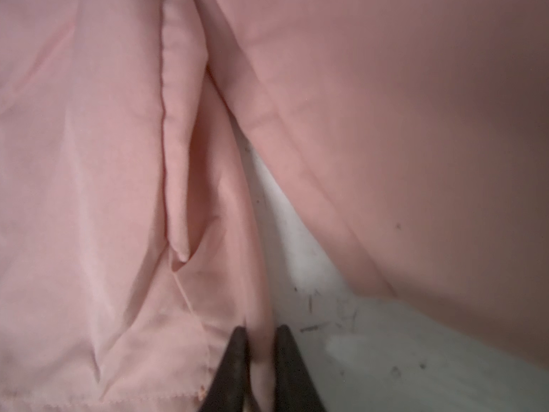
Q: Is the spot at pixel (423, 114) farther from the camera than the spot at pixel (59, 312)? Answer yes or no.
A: No
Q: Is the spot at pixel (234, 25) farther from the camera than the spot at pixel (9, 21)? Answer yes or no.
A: No
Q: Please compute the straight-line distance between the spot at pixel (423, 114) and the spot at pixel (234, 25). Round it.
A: 7 centimeters
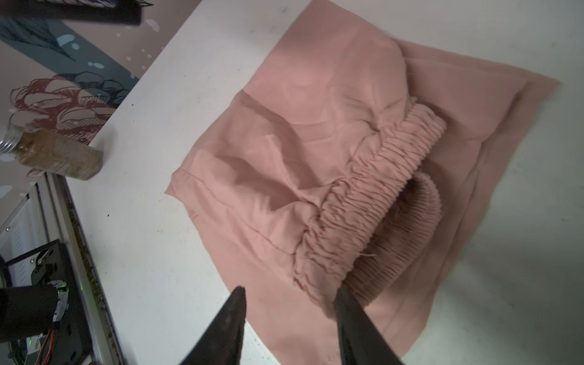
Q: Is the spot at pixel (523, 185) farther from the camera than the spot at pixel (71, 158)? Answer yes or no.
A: No
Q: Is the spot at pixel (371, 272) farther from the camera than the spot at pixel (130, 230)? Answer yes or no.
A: No
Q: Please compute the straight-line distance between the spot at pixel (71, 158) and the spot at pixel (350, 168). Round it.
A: 47 centimeters
